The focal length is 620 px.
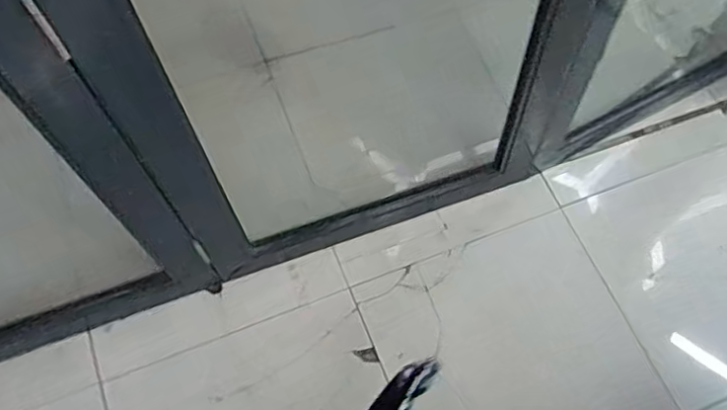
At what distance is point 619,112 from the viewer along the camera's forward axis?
1611 mm

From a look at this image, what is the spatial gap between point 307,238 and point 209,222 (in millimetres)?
303

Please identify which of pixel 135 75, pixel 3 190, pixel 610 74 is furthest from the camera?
pixel 3 190

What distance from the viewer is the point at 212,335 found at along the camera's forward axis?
1468mm

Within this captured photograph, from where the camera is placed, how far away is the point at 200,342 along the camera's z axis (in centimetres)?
146.4

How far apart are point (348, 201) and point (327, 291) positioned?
0.924ft

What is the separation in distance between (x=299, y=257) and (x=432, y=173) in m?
0.401

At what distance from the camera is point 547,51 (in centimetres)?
117.0

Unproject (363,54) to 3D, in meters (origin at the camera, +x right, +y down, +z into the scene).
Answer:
(0.004, -0.449, 1.919)

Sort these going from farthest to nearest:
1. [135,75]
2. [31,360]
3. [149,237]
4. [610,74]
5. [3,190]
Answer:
1. [3,190]
2. [610,74]
3. [31,360]
4. [149,237]
5. [135,75]

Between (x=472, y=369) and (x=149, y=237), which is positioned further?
(x=472, y=369)

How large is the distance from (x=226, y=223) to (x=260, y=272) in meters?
0.263

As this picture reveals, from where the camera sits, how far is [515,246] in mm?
1510

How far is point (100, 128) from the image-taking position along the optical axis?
973mm

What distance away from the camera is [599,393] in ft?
4.390

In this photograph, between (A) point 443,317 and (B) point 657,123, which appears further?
(B) point 657,123

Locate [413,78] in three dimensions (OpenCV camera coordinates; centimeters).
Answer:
(15.5, -38.1, 191.3)

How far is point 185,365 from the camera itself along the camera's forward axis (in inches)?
56.94

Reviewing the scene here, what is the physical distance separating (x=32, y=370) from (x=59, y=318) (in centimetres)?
13.1

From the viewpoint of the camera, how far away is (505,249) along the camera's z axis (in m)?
1.511

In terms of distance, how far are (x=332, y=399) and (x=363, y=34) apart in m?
1.073

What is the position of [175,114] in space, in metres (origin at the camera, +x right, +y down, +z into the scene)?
(-0.287, -0.138, 1.009)

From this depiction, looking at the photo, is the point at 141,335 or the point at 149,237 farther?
the point at 141,335
